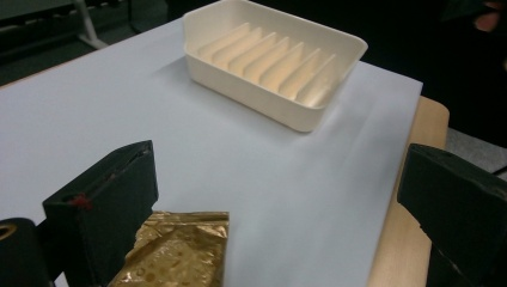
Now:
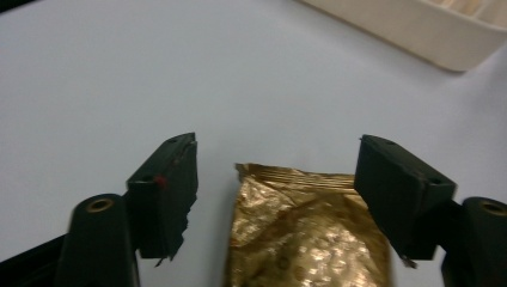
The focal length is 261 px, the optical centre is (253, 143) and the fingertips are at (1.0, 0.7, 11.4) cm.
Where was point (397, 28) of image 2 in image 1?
[261, 104]
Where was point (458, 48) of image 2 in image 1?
[295, 117]
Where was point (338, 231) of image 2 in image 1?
[184, 249]
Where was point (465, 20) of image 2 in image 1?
[289, 100]
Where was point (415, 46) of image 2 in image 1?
[275, 115]
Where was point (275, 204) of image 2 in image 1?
[146, 236]
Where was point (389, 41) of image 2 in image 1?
[260, 112]
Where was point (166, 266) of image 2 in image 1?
out of view
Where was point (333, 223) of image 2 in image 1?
[180, 244]
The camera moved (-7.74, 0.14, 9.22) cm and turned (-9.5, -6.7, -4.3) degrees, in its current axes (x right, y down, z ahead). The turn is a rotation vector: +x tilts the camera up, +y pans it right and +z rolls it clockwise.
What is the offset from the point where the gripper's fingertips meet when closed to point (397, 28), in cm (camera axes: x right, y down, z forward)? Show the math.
In image 1: (261, 104)
Lens distortion: small
With the camera's turn undone = (261, 104) rotated by (9.5, 6.7, 4.3) degrees = (298, 59)
Disparity in x = 298 − 397 = -99 px
Pixels from centre = 298 − 253 = 45 px
Depth = (focal length × move right − pixels from centre × move ahead) ÷ disparity = (261 × (-7.74) − 45 × 9.22) ÷ (-99) = (-2020.14 − 414.9) ÷ (-99) = -2435.04 ÷ (-99) = 24.6 cm
Right of the camera ≈ 13.7 cm
Down from the camera ≈ -11.1 cm
From the fingertips = (right, down, depth) − fingertips = (13.7, -11.1, 24.6) − (1.0, 0.7, 11.4) = (12.7, -11.8, 13.2) cm
Between the fingers? no
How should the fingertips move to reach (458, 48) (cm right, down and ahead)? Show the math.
In image 1: (295, 117)
Lens distortion: small
With the camera's turn undone = (295, 117) rotated by (9.5, 6.7, 4.3) degrees = (333, 75)
Disparity in x = 333 − 458 = -125 px
Pixels from centre = 333 − 253 = 80 px
Depth = (focal length × move right − pixels from centre × move ahead) ÷ disparity = (261 × (-7.74) − 80 × 9.22) ÷ (-125) = (-2020.14 − 737.6) ÷ (-125) = -2757.74 ÷ (-125) = 22.1 cm
Right of the camera ≈ 17.6 cm
Down from the camera ≈ -8.2 cm
From the fingertips = (right, down, depth) − fingertips = (17.6, -8.2, 22.1) − (1.0, 0.7, 11.4) = (16.6, -8.9, 10.7) cm
Between the fingers? no
